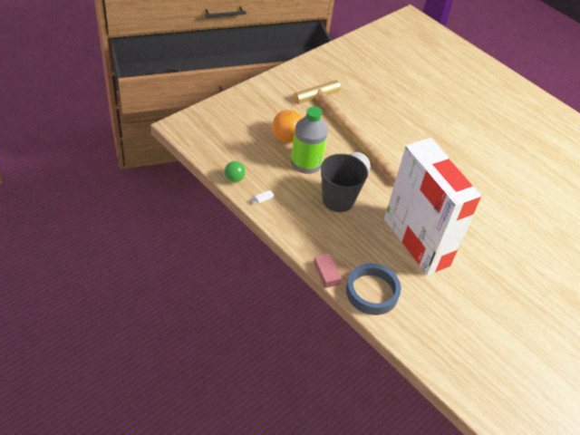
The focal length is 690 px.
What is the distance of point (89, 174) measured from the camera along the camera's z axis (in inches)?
97.60

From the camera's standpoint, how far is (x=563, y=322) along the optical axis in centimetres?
122.9

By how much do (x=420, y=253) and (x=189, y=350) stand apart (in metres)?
1.01

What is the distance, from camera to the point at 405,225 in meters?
1.28

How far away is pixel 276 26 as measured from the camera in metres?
2.27

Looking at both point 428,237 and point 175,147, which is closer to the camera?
point 428,237

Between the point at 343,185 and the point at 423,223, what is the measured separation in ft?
0.71

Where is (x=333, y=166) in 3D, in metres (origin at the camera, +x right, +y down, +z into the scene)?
(0.086, -0.100, 1.351)

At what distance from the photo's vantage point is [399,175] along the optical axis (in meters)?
1.25

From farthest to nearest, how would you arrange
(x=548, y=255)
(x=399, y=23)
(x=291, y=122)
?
1. (x=399, y=23)
2. (x=291, y=122)
3. (x=548, y=255)

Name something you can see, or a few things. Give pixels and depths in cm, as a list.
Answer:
- hammer [345,123]: 149.0 cm
- box [430,206]: 118.8 cm
- block [327,270]: 123.3 cm

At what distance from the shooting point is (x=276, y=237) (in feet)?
4.25

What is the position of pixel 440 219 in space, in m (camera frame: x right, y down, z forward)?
(0.256, 0.004, 1.172)

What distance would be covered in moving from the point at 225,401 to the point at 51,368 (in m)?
0.50

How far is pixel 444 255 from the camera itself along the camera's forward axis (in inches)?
48.78

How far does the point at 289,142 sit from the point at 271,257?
2.984ft

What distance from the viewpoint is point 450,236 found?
3.930 ft

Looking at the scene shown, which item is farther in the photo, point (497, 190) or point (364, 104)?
point (364, 104)
